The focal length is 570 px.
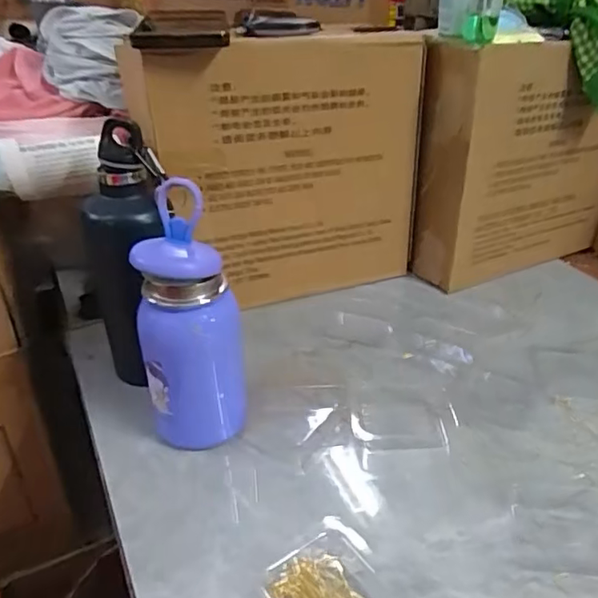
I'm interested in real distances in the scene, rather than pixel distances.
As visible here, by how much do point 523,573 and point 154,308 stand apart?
1.009ft

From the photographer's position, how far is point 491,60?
557 mm

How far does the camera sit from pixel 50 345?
1.188 meters

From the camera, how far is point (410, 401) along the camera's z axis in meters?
0.510

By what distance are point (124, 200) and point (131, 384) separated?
0.573 feet

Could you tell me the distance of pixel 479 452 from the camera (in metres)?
0.458

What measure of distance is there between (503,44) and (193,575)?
54.6 cm

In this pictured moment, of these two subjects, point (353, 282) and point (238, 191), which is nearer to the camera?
point (238, 191)

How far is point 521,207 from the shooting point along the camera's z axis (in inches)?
26.64

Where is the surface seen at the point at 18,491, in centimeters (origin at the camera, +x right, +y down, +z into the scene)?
(-32.2, 22.5, 70.2)

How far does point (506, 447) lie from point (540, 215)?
359 millimetres

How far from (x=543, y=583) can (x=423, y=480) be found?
111mm

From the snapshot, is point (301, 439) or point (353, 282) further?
point (353, 282)

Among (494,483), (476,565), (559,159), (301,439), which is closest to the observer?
(476,565)

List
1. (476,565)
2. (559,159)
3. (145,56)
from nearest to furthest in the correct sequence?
(476,565), (145,56), (559,159)

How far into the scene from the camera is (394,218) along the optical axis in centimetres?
68.0

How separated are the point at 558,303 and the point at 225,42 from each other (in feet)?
1.508

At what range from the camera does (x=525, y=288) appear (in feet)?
2.261

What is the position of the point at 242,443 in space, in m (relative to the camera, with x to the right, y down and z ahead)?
(-0.044, 0.119, 0.473)

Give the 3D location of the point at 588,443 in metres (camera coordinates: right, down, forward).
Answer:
(0.247, 0.124, 0.460)

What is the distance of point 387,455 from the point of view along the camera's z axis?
45.8 cm

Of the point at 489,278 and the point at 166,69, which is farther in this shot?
the point at 489,278

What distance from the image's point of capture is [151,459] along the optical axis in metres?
0.465
